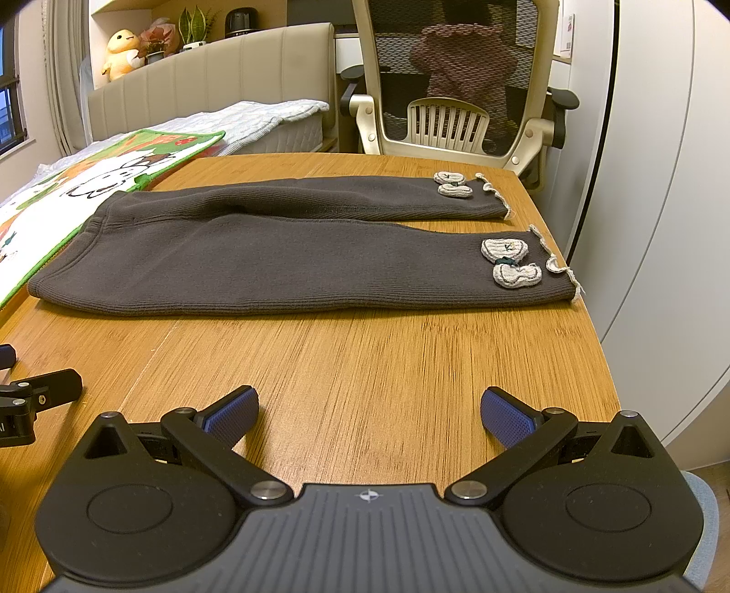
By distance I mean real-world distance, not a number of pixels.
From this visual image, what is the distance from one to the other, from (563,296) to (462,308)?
3.09 inches

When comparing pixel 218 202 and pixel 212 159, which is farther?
pixel 212 159

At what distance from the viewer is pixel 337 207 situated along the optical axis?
27.9 centimetres

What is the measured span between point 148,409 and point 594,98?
128.9 cm

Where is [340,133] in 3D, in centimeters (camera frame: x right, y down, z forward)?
(-11.9, -71.2, 128.6)

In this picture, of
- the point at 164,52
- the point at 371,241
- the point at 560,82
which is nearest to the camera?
the point at 371,241

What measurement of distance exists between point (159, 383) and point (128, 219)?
0.208 m

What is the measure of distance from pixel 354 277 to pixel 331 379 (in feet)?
0.244

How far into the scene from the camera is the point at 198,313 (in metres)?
0.192

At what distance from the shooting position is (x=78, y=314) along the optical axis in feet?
0.617

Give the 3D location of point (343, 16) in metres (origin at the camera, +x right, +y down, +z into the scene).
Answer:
(-0.123, -1.393, 1.186)

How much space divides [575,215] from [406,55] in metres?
0.802

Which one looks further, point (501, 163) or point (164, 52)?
point (164, 52)

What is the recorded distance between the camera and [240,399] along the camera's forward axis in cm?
11.1

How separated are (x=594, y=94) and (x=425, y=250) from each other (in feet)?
3.576

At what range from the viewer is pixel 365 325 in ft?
0.621

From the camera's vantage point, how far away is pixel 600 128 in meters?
0.784

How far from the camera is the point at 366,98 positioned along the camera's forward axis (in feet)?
2.255

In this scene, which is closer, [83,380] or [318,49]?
[83,380]

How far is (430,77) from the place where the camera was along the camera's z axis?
632mm

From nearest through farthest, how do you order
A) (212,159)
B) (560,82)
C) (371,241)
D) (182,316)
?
(182,316)
(371,241)
(212,159)
(560,82)

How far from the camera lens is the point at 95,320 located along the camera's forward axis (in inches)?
7.25

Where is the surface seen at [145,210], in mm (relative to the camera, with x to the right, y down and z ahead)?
(-215, -90, 265)
